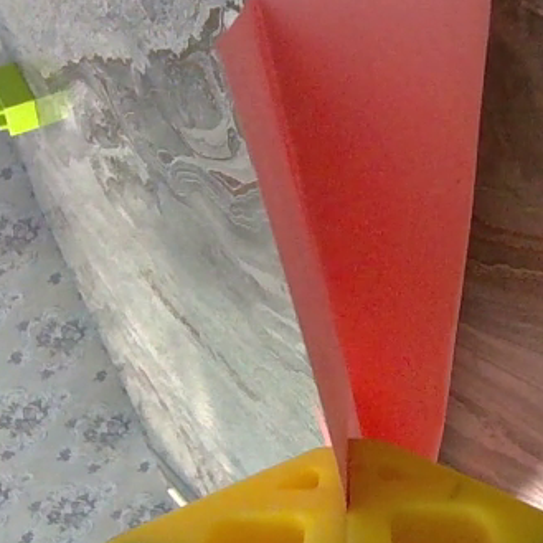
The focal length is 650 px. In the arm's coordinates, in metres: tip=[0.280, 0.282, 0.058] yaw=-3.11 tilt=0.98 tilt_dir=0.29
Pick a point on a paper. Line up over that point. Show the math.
Paper: at (380, 231)
Where the gripper would land: (542, 348)
Error right in the picture ≈ -0.023 m
Error up in the picture ≈ 0.019 m
Picture right, in the arm's axes = (cos(yaw), sin(yaw)) = (cos(-3.11), sin(-3.11)) = (-1.000, -0.032)
Picture up, in the arm's axes = (-sin(yaw), cos(yaw)) = (0.032, -1.000)
Move = error right * picture right + error up * picture up = -0.023 * (-1.000, -0.032) + 0.019 * (0.032, -1.000) = (0.024, -0.018) m
New position = tip + move = (0.280, 0.282) + (0.024, -0.018) = (0.304, 0.264) m
Length of the move = sqrt(0.024^2 + (-0.018)^2) = 0.030 m
Lined up before the move (within 0.02 m)? 0.030 >= 0.02, so no
